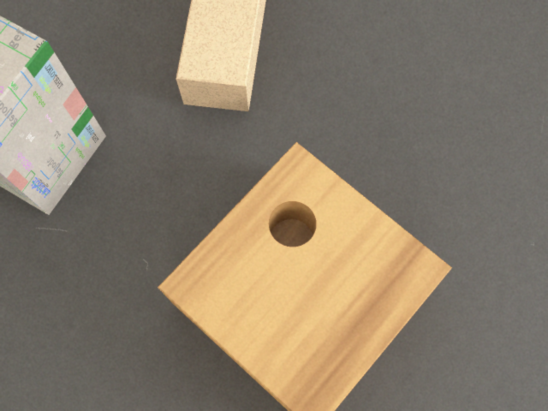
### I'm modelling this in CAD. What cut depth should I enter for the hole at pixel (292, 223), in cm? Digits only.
2.9

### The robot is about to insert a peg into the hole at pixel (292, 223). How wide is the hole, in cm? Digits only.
2.2

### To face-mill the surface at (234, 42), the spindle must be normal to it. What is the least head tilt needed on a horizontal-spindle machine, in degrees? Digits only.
90

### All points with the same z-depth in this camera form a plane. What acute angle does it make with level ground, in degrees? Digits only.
18

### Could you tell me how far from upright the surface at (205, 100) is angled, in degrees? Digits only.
0

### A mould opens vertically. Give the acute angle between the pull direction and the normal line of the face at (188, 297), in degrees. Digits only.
0

